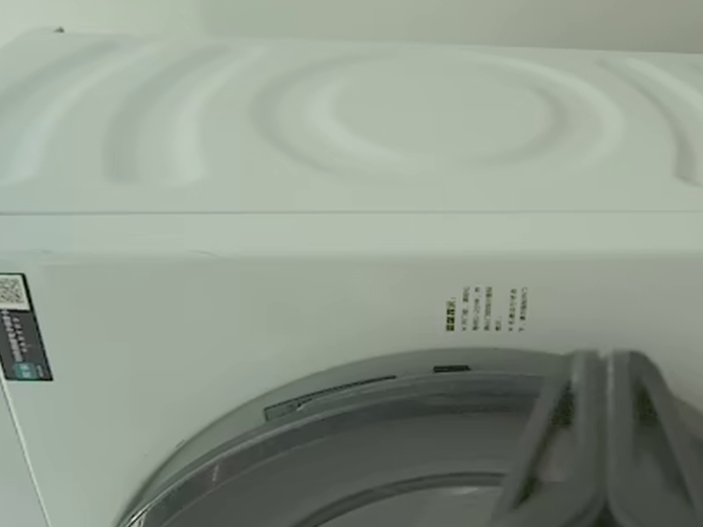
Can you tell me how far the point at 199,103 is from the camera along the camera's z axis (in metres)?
0.639

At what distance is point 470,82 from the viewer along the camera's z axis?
2.223 feet

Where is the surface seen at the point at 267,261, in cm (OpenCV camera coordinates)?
(-4.0, 0.0, 45.4)

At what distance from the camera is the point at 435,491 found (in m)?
0.501

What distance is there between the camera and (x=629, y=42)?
94.5cm

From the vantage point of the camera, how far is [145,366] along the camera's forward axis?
482mm

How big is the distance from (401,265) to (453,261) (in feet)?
0.087

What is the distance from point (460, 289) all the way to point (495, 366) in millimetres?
48

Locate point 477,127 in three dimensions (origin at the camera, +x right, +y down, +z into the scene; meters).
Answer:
(0.086, -0.094, 0.599)

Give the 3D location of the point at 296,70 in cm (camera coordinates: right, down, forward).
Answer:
(-3.7, -14.6, 70.5)

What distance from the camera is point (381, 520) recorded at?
527 millimetres

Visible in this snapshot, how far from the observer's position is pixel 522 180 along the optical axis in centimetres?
51.9

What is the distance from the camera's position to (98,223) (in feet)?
1.572

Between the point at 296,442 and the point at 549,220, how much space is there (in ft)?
0.596

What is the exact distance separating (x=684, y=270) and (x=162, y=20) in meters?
0.713

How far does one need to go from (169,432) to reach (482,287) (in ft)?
0.624

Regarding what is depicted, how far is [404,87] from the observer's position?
672mm
